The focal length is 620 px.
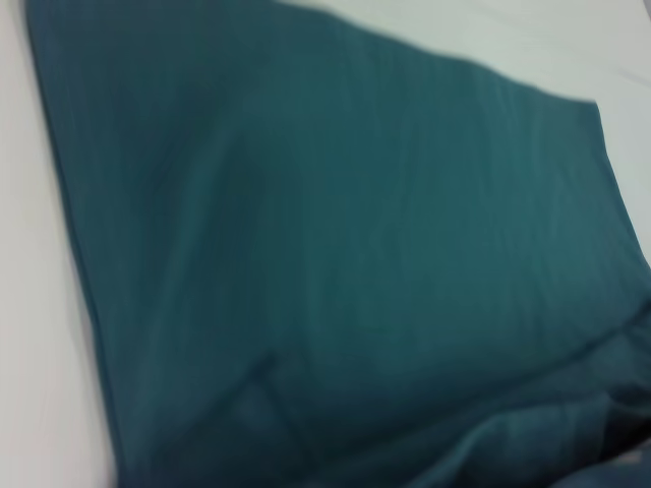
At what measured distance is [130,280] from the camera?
0.819ft

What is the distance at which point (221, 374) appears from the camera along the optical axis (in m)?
0.260

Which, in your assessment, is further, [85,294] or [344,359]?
[344,359]

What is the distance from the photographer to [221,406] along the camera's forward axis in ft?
0.836

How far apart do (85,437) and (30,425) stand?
0.020m

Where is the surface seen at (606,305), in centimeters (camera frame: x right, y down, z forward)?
(22.8, 4.5, 49.5)

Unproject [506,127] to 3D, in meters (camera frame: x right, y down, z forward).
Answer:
(0.147, -0.095, 0.488)

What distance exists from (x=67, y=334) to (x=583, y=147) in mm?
484

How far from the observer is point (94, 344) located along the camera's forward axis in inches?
9.25

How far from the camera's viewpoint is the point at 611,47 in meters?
0.732

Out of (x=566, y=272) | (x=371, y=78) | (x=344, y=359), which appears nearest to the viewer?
(x=344, y=359)

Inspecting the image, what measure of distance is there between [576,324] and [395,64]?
0.229 meters

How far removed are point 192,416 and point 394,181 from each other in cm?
19.1

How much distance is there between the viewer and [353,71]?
0.383 m

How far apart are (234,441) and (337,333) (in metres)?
0.077

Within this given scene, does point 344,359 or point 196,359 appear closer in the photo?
point 196,359

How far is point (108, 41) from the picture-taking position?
27.8cm

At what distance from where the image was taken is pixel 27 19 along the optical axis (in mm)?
259

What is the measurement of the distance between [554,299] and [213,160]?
0.938 ft

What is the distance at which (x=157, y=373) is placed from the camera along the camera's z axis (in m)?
0.243

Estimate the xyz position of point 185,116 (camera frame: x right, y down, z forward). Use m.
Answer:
(-0.062, -0.062, 0.290)

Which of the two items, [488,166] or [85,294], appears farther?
[488,166]

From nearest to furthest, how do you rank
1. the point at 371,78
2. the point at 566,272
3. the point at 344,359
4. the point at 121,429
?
1. the point at 121,429
2. the point at 344,359
3. the point at 371,78
4. the point at 566,272
